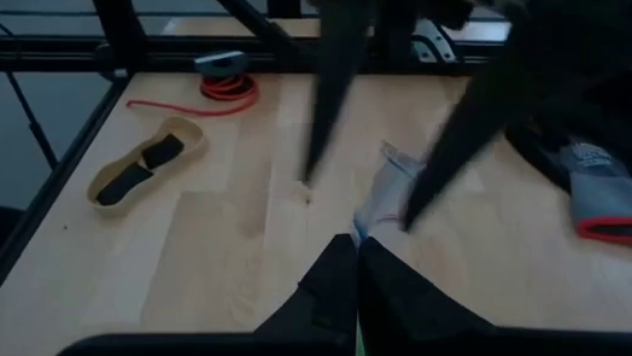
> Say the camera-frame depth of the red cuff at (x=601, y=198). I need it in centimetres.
35.9 cm.
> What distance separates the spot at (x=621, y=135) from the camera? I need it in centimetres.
41.8 cm.
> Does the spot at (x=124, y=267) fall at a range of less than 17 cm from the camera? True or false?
False.
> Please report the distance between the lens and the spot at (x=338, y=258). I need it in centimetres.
8.6 cm.
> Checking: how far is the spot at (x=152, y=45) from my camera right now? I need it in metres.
0.552 m.
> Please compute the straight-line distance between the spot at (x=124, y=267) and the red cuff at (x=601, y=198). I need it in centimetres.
42.6 cm.
